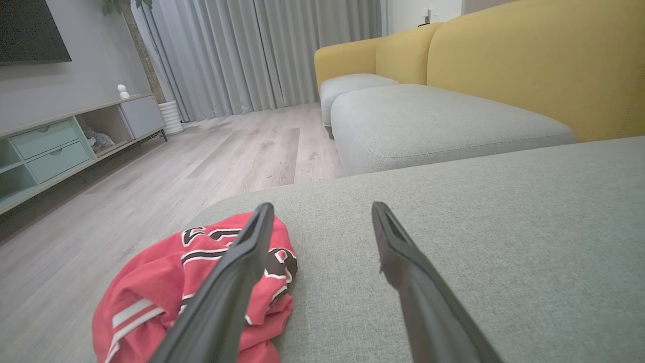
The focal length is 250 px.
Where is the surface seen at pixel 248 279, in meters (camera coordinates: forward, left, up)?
(0.074, 0.022, -0.026)

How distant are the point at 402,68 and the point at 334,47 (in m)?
1.247

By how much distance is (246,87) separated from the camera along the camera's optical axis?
11.419 feet

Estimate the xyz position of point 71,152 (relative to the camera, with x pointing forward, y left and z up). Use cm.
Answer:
(158.4, 169.7, 26.6)

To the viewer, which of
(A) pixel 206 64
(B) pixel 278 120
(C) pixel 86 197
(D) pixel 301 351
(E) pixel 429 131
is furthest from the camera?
(A) pixel 206 64

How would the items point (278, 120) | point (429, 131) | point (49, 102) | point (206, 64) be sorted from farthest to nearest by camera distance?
point (206, 64), point (278, 120), point (49, 102), point (429, 131)

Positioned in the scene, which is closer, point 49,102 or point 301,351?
point 301,351

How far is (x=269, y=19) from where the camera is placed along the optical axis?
3.123m

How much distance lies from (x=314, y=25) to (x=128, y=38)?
220.4 cm

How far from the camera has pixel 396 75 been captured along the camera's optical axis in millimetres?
1997

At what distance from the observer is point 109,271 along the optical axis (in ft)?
2.924

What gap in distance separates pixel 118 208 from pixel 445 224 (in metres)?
1.680

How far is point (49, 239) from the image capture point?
45.63 inches

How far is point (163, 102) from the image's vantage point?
287.6 centimetres

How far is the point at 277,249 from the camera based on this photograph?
0.736ft

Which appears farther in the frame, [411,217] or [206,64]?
[206,64]

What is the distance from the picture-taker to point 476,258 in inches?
9.09

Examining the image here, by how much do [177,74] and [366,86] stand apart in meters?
2.976

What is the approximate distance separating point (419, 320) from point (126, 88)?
3.515 m

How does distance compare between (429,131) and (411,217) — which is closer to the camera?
(411,217)

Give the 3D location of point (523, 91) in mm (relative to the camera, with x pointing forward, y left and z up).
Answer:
(809, -681, 341)

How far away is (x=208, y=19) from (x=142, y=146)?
1850mm

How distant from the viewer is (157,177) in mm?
1717
